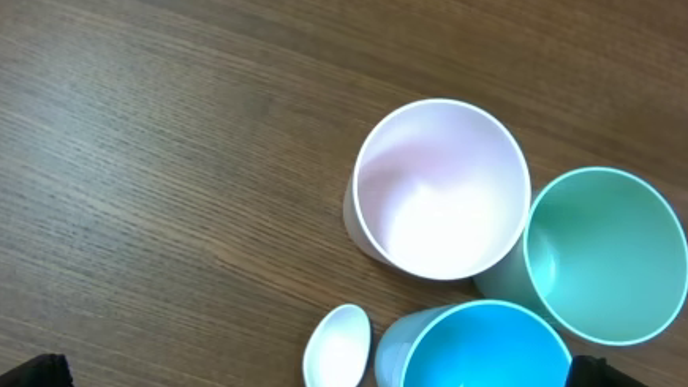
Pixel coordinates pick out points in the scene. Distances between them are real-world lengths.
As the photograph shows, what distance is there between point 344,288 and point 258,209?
6.4cm

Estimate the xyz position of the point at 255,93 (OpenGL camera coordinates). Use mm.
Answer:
(-51, 57, -294)

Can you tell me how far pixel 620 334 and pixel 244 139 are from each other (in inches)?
8.15

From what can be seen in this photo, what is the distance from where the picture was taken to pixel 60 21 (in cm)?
28.2

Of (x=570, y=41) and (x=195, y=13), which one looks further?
(x=570, y=41)

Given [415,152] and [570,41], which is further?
[570,41]

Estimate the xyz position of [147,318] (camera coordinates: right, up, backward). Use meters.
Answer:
(-0.103, -0.065, -0.263)

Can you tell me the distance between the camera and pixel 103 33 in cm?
28.5

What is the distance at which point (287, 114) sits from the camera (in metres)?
0.295

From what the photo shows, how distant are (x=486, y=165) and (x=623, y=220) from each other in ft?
0.237

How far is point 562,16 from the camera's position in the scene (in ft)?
1.104

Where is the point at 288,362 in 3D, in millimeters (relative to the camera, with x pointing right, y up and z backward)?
(-30, -90, -271)

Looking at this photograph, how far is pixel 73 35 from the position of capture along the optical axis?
282mm

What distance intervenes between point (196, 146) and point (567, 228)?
207 millimetres

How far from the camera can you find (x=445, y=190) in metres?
0.281

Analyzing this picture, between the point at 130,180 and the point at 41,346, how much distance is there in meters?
0.096

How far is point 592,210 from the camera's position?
0.834 ft

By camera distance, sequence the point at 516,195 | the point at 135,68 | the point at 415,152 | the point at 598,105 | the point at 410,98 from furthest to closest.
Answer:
the point at 598,105 > the point at 410,98 > the point at 135,68 > the point at 415,152 > the point at 516,195

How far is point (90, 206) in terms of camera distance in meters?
0.268

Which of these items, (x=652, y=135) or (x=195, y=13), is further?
(x=652, y=135)

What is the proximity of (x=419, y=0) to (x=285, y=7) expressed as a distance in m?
0.084

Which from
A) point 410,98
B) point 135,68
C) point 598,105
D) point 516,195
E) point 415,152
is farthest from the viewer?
point 598,105

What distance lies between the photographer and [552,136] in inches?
12.62
